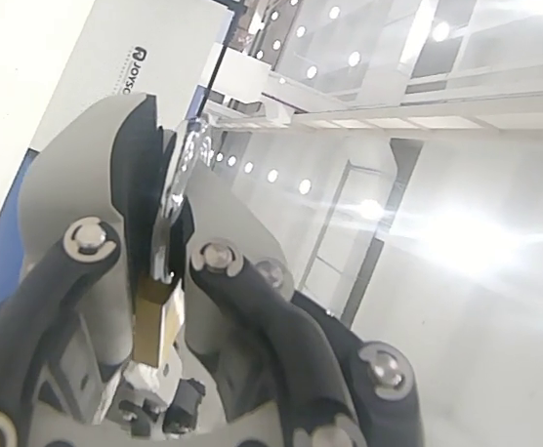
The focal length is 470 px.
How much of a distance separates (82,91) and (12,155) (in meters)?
2.68

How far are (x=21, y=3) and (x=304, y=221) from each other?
26.368 ft

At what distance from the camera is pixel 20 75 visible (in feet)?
1.30

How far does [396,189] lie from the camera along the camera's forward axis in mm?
6778

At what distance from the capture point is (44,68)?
47.5cm

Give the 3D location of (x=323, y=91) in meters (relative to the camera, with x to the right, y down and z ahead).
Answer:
(0.929, -2.303, 8.277)

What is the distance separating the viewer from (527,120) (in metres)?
5.49

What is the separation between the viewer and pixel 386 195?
22.759 ft

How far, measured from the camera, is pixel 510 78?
18.606 ft

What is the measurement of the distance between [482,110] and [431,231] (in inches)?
60.27

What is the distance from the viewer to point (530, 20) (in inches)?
209.37

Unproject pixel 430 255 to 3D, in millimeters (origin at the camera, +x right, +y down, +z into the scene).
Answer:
(1829, 343, 6096)

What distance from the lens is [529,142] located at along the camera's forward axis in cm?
551.2

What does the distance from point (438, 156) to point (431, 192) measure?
0.48 meters

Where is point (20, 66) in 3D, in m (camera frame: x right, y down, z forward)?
(-0.230, -0.143, 0.384)

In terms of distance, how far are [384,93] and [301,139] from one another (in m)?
1.67

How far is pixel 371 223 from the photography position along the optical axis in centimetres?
702.7
